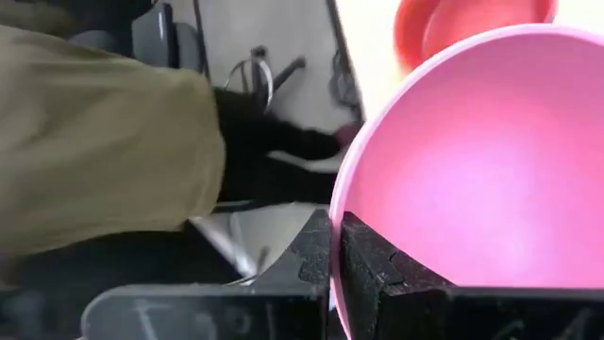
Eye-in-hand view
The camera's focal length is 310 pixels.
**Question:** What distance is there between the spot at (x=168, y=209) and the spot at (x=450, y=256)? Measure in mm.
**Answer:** 688 millimetres.

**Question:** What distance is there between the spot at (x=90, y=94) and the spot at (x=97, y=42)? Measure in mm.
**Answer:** 896 millimetres.

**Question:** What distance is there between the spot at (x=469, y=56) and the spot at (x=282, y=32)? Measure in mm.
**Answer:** 1936 millimetres.

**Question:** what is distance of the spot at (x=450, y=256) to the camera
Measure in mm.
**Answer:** 156 millimetres.

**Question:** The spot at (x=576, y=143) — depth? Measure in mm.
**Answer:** 140 millimetres.

